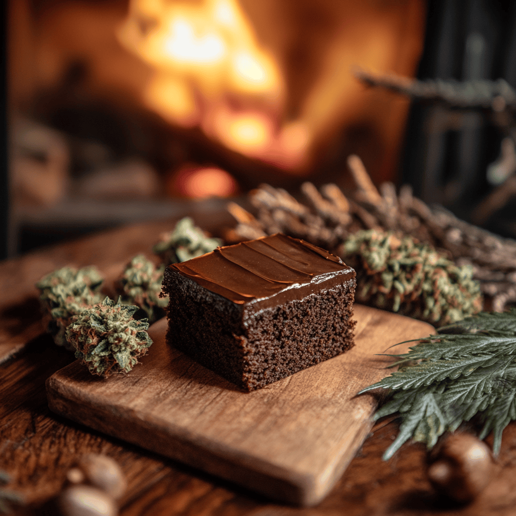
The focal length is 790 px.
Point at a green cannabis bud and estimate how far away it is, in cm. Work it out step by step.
Location: (410, 278)
Edges: (340, 248), (480, 308)
Span in the image = √((480 - 340)² + (308 - 248)²) = 152 px
Real span ≈ 6.3 cm
Distance = focal length · real span / span in the image = 790 · 6.3 / 152 = 32.7 cm
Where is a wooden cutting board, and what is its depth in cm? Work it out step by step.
Location: (241, 423)
Edges: (52, 410), (374, 407)
Span in the image = √((374 - 52)² + (410 - 407)²) = 322 px
Real span ≈ 11.0 cm
Distance = focal length · real span / span in the image = 790 · 11.0 / 322 = 27.0 cm
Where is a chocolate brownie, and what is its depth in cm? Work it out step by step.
Location: (260, 308)
Edges: (168, 314), (351, 303)
Span in the image = √((351 - 168)² + (314 - 303)²) = 183 px
Real span ≈ 6.8 cm
Distance = focal length · real span / span in the image = 790 · 6.8 / 183 = 29.4 cm
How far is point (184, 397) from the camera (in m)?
0.276
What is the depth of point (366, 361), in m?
0.302
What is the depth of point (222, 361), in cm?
29.0
